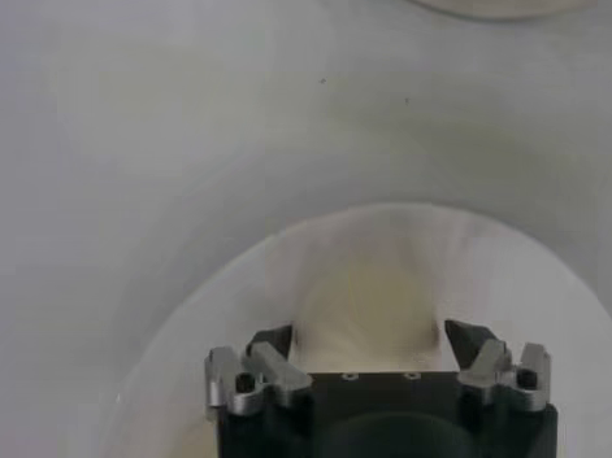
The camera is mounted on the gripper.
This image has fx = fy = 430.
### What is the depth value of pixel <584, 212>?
28 cm

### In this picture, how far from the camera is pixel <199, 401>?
23 cm

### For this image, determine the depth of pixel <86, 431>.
23 cm

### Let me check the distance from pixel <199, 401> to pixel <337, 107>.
18 cm

